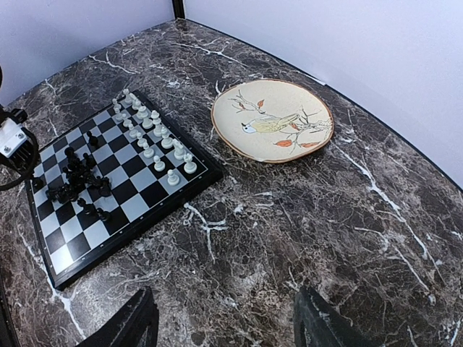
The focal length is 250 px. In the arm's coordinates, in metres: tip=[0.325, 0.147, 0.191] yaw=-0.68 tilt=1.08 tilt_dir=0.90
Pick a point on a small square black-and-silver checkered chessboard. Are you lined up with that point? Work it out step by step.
Small square black-and-silver checkered chessboard: pixel (76, 240)
Where the gripper would land if lowered vertically: (231, 320)
Error right in the image ≈ -0.205 m
Error up in the image ≈ 0.085 m
Image right, in the arm's axes = (cos(yaw), sin(yaw)) = (cos(-0.68), sin(-0.68)) = (0.778, -0.629)
Image up, in the arm's axes = (-sin(yaw), cos(yaw)) = (0.629, 0.778)
Move = error right · image right + error up · image up = -0.205 · (0.778, -0.629) + 0.085 · (0.629, 0.778) = (-0.106, 0.195) m
New position = tip + move = (0.325, 0.147) + (-0.106, 0.195) = (0.219, 0.342) m
Distance to move = √((-0.106)² + 0.195²) = 0.222 m
Lined up (within 0.02 m)? 0.222 ≥ 0.02, so no
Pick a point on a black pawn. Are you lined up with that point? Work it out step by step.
Black pawn: pixel (103, 215)
Where the gripper would land if lowered vertically: (231, 320)
Error right in the image ≈ -0.164 m
Error up in the image ≈ 0.120 m
Image right, in the arm's axes = (cos(yaw), sin(yaw)) = (cos(-0.68), sin(-0.68)) = (0.778, -0.629)
Image up, in the arm's axes = (-sin(yaw), cos(yaw)) = (0.629, 0.778)
Move = error right · image right + error up · image up = -0.164 · (0.778, -0.629) + 0.120 · (0.629, 0.778) = (-0.052, 0.197) m
New position = tip + move = (0.325, 0.147) + (-0.052, 0.197) = (0.273, 0.344) m
Distance to move = √((-0.052)² + 0.197²) = 0.204 m
Lined up (within 0.02 m)? 0.204 ≥ 0.02, so no
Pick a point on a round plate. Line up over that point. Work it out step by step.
Round plate: pixel (272, 121)
Where the gripper would land if lowered vertically: (231, 320)
Error right in the image ≈ 0.074 m
Error up in the image ≈ 0.294 m
Image right, in the arm's axes = (cos(yaw), sin(yaw)) = (cos(-0.68), sin(-0.68)) = (0.778, -0.629)
Image up, in the arm's axes = (-sin(yaw), cos(yaw)) = (0.629, 0.778)
Move = error right · image right + error up · image up = 0.074 · (0.778, -0.629) + 0.294 · (0.629, 0.778) = (0.242, 0.182) m
New position = tip + move = (0.325, 0.147) + (0.242, 0.182) = (0.567, 0.329) m
Distance to move = √(0.242² + 0.182²) = 0.303 m
Lined up before moving (within 0.02 m)? 0.303 ≥ 0.02, so no
